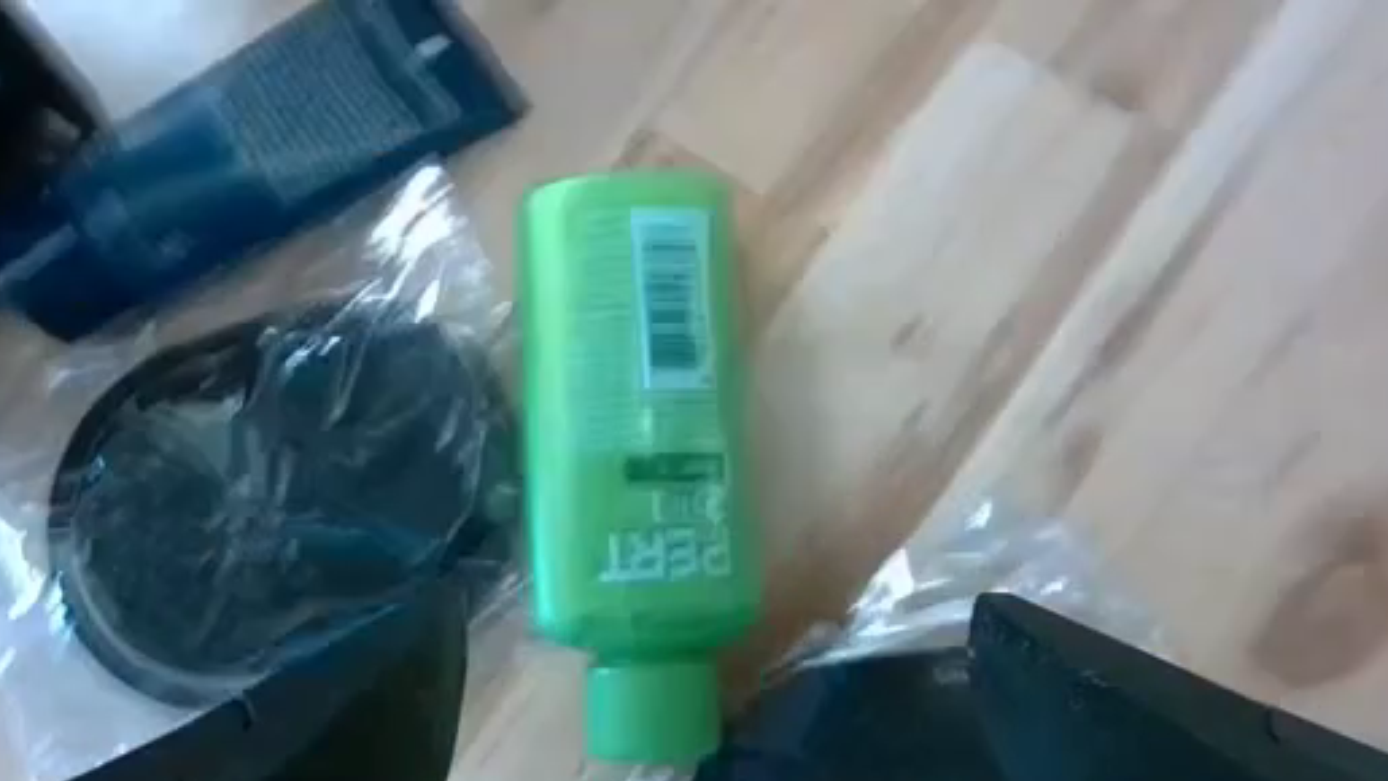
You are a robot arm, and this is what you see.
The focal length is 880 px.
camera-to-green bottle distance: 14.4 cm
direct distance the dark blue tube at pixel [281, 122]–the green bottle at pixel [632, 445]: 9.8 cm
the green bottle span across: 3.8 cm
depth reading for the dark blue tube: 17.0 cm
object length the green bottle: 9.9 cm
